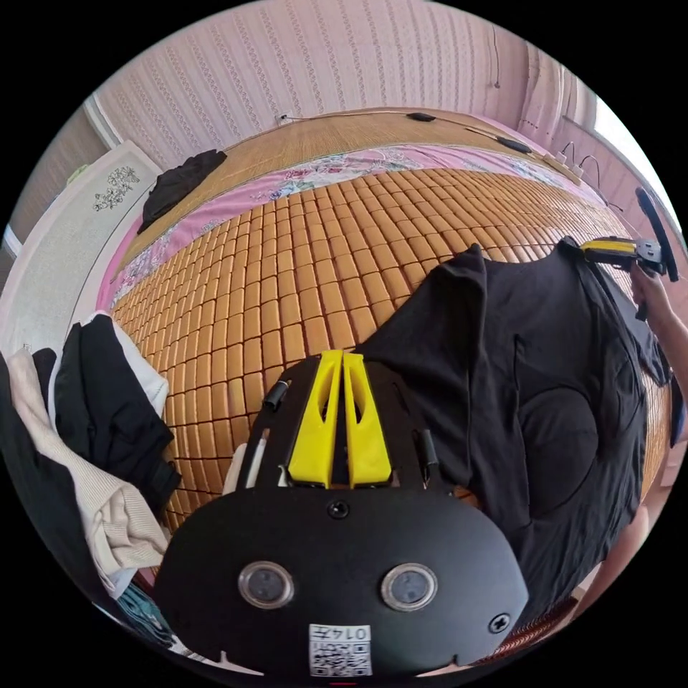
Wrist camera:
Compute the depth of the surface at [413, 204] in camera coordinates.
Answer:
approximately 26.1 cm
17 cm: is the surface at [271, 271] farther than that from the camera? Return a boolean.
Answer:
true
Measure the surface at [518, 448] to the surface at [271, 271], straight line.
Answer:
approximately 35.2 cm
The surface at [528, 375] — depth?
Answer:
approximately 15.9 cm
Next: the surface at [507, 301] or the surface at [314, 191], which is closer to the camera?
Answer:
the surface at [507, 301]
